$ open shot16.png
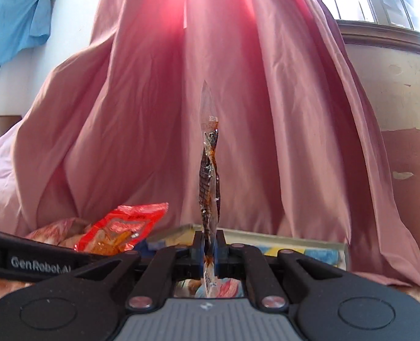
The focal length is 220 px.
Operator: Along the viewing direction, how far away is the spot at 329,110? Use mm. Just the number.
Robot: 334
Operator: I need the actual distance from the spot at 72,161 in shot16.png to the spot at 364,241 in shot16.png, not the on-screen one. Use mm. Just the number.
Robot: 638
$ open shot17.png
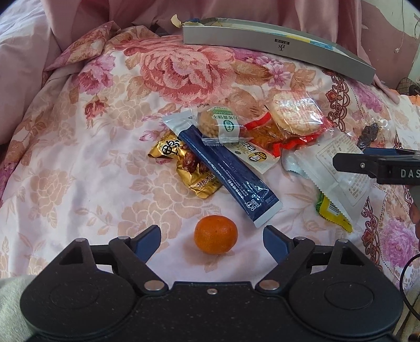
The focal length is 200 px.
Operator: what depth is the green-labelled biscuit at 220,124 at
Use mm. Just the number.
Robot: 209
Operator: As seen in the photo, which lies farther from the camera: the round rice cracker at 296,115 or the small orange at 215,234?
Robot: round rice cracker
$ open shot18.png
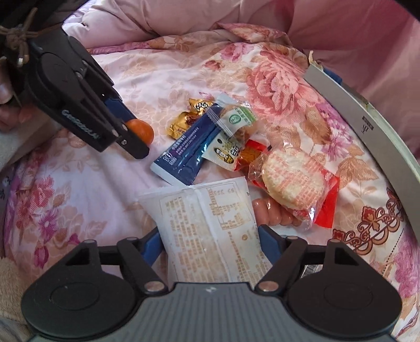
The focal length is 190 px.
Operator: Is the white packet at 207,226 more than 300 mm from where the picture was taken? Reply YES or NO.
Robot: NO
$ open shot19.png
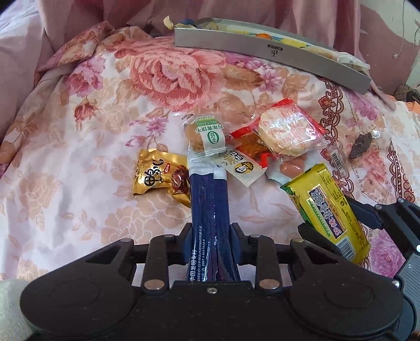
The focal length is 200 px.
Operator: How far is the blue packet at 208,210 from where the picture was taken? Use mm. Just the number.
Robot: 149
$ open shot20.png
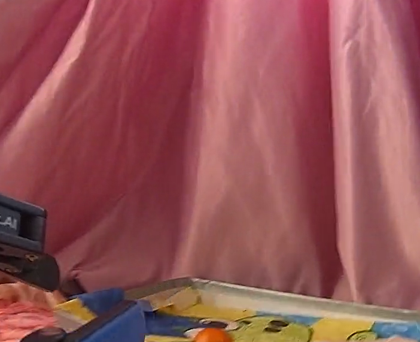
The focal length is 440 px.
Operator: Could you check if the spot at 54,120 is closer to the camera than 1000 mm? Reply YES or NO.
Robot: YES
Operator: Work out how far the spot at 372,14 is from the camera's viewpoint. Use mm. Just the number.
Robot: 469
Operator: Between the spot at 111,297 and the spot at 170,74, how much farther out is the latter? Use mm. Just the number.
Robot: 231
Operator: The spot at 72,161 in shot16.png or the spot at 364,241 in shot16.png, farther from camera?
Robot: spot at 72,161 in shot16.png
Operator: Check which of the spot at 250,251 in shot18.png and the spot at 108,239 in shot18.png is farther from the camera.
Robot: spot at 108,239 in shot18.png
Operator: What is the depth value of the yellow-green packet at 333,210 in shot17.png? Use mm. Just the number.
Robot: 189
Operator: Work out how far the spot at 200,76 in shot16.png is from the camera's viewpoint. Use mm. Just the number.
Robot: 447
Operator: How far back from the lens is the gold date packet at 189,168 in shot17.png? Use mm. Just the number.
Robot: 216
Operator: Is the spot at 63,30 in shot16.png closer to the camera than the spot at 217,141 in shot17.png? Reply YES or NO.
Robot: NO
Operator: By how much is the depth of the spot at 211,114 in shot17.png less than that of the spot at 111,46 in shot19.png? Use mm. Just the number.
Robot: 54
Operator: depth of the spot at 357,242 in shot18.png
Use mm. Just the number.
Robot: 178
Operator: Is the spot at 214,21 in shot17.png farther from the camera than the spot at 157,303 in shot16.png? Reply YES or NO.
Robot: YES
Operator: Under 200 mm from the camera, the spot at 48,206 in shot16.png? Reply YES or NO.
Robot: NO
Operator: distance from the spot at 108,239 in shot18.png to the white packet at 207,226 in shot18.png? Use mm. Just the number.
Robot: 92
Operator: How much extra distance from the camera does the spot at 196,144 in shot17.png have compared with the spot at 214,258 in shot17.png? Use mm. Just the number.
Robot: 52
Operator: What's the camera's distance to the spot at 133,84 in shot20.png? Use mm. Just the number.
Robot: 675
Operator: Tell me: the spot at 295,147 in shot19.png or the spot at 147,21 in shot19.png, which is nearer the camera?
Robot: spot at 295,147 in shot19.png
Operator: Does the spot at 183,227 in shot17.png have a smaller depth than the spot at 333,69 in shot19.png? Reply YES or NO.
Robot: YES
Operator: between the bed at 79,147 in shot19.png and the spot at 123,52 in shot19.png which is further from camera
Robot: spot at 123,52 in shot19.png
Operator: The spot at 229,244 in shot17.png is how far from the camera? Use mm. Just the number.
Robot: 160
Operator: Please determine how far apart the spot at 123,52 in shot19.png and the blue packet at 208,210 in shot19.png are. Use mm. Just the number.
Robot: 289
